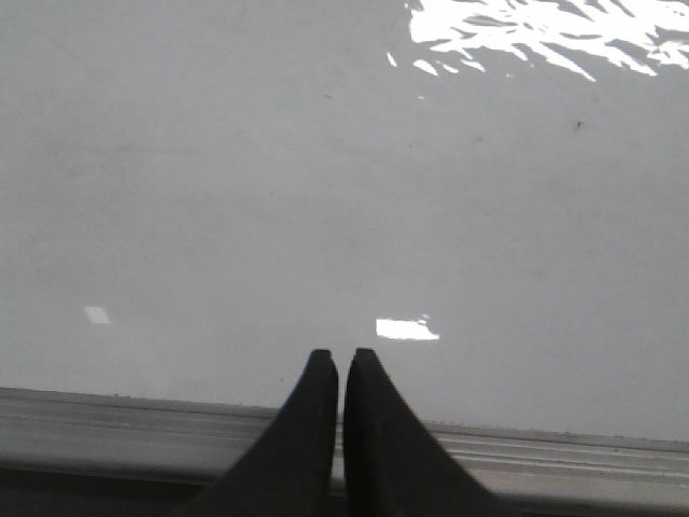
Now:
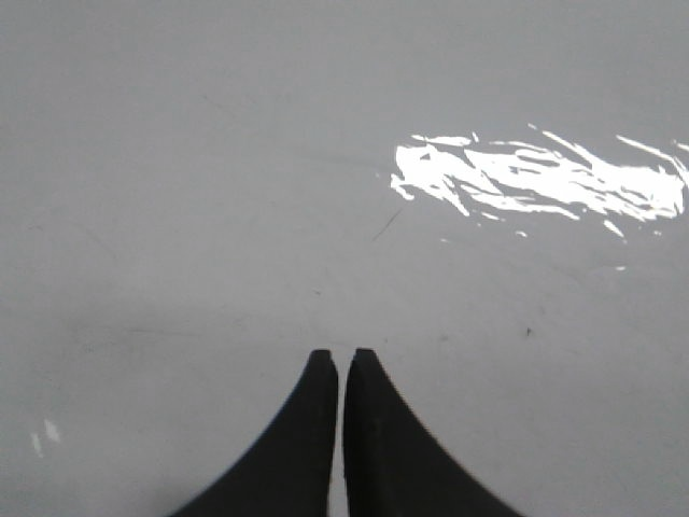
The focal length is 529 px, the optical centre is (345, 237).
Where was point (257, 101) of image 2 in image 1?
out of view
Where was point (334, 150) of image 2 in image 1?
out of view
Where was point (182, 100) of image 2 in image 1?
out of view
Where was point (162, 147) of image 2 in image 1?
out of view
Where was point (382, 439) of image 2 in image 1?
on the gripper
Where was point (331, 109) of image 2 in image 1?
out of view
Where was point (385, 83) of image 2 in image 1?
out of view
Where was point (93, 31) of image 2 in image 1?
out of view
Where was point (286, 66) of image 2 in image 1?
out of view
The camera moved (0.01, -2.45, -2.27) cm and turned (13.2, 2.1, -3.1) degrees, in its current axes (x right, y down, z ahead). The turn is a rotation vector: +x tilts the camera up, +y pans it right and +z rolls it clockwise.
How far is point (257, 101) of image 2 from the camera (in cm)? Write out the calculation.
Same point in image 1: out of view, so can't triangulate
Depth by eye: about 20.3 cm
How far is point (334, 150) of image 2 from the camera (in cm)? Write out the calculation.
Same point in image 1: out of view, so can't triangulate
Depth by eye: about 19.8 cm
